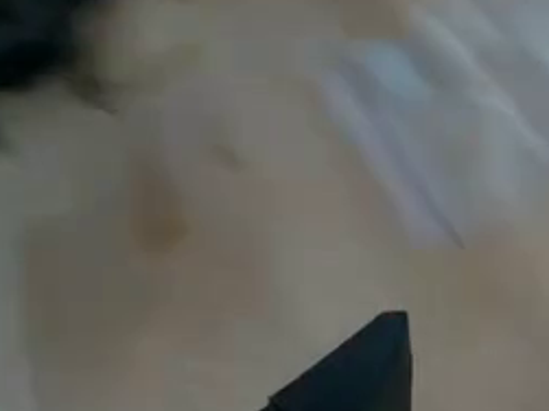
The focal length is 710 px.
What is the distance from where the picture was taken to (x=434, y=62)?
42.8 centimetres

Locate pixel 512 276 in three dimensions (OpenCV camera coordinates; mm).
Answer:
(115, 34, 327)

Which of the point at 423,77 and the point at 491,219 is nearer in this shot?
the point at 491,219

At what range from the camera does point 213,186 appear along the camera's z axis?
41.3 cm

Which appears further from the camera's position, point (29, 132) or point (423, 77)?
point (29, 132)

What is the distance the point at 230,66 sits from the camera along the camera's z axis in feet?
1.55

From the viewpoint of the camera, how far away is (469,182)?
14.44 inches

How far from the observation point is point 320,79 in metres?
0.44

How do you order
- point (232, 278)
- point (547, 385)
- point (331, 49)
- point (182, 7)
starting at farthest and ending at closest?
point (182, 7) → point (331, 49) → point (232, 278) → point (547, 385)

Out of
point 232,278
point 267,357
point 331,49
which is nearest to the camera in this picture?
point 267,357

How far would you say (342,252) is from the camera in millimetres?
363

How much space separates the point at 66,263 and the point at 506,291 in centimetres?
23.1

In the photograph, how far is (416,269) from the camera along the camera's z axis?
1.131 ft

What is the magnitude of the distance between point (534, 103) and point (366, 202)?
4.53 inches

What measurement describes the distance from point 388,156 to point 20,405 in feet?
0.71

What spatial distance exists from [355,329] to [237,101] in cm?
17.8

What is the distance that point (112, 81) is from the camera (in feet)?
1.61

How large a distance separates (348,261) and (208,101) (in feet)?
0.50

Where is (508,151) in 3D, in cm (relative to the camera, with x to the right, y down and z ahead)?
(12.7, -3.0, 37.2)

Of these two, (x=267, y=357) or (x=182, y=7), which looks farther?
(x=182, y=7)

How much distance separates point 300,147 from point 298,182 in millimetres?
26

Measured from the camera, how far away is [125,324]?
14.71 inches

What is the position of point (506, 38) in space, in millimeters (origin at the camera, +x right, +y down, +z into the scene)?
(144, -105, 425)
